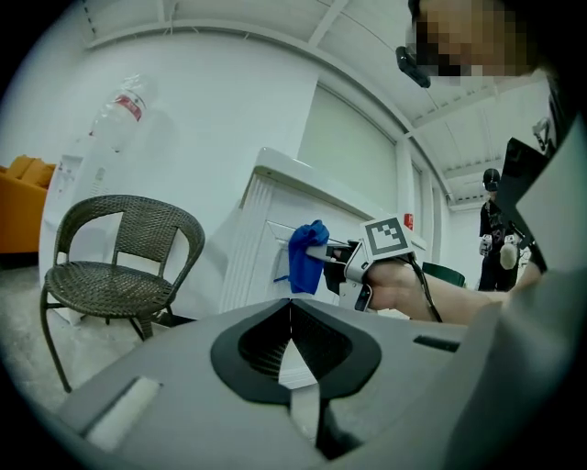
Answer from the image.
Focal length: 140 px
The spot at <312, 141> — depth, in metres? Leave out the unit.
1.101
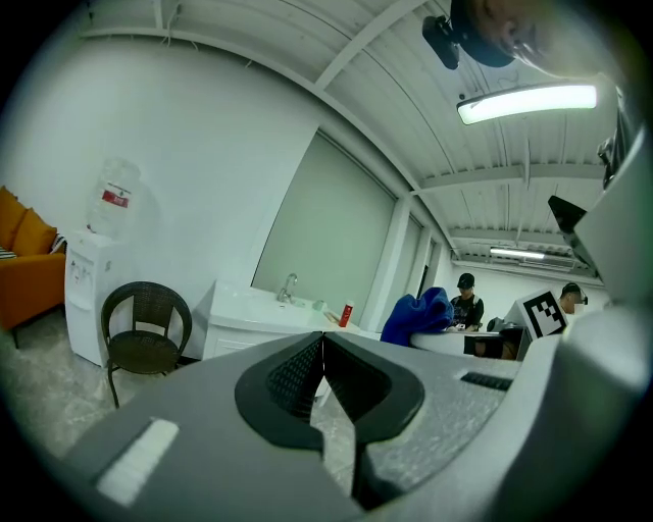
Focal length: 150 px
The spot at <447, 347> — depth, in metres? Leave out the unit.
0.131
